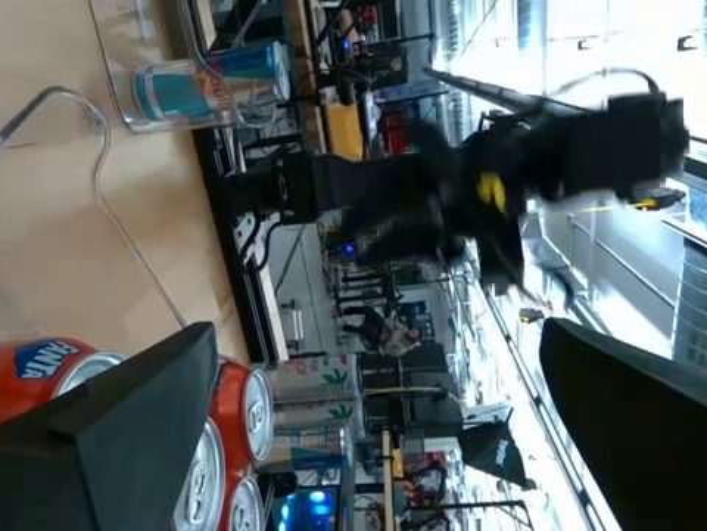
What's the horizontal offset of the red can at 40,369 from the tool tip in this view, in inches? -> 3.3 inches left.
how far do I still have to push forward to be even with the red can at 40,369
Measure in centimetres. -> The red can at 40,369 is 1.0 centimetres ahead.
